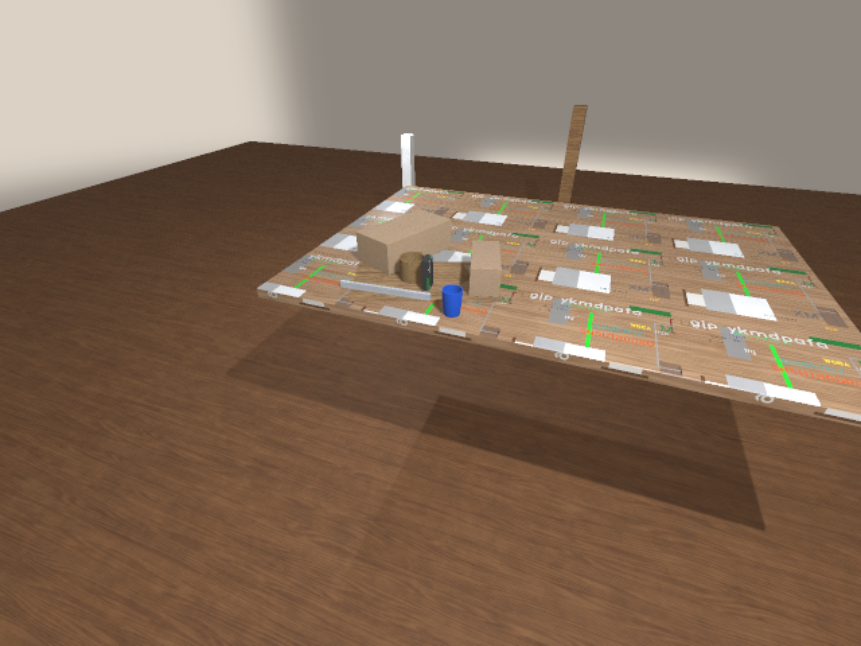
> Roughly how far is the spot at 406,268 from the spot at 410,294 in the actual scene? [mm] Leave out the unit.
85
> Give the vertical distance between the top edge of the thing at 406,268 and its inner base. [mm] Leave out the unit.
53
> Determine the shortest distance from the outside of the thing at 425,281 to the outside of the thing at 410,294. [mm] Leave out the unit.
38
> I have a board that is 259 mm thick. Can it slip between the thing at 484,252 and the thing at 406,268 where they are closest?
no
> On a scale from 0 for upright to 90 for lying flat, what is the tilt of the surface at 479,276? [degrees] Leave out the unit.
0
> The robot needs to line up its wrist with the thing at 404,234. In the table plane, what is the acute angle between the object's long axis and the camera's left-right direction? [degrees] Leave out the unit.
47
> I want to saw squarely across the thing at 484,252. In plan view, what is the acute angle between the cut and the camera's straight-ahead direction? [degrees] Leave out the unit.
84
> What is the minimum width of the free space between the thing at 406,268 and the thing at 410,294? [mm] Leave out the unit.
63
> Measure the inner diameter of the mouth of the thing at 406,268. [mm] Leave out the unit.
62
